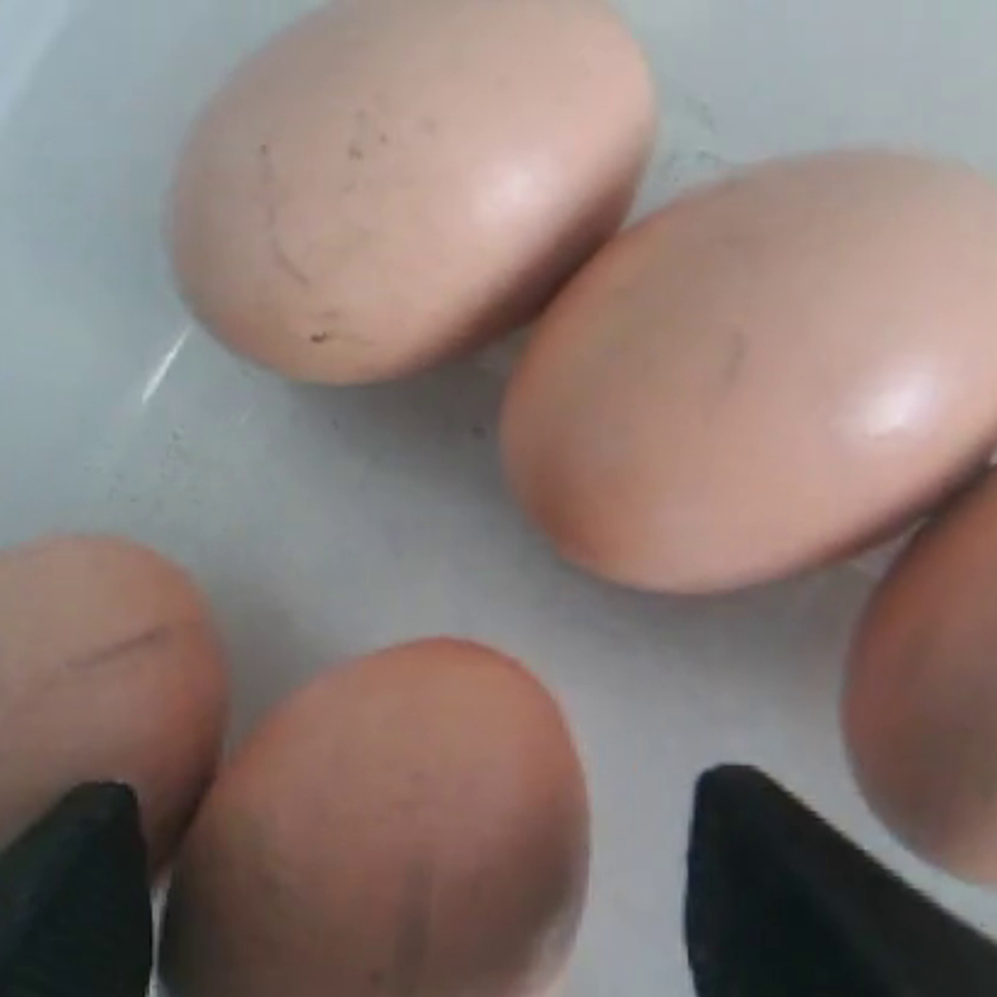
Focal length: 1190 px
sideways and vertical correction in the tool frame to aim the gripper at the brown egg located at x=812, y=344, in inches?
1.5 in right, 2.0 in up.

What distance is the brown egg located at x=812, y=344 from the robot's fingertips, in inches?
About 2.6 in.

